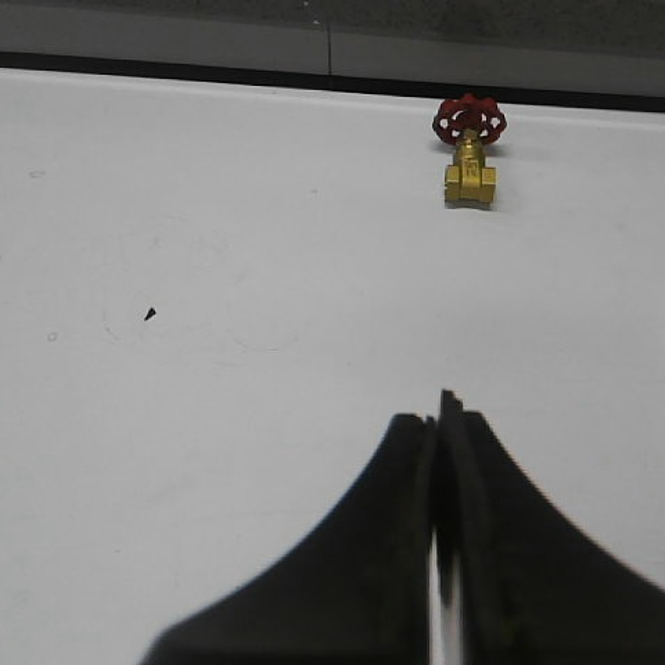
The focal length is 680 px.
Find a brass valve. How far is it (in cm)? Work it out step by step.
Location: (468, 123)
Edge pixels: (464, 200), (472, 96)
Apparent span = √((472 - 464)² + (200 - 96)²) = 104 px
Actual span ≈ 7.1 cm
Distance = focal length × actual span / apparent span = 680 × 7.1 / 104 = 46.4 cm
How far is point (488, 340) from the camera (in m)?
0.402
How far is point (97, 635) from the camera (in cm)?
29.1
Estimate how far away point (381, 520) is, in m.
0.083
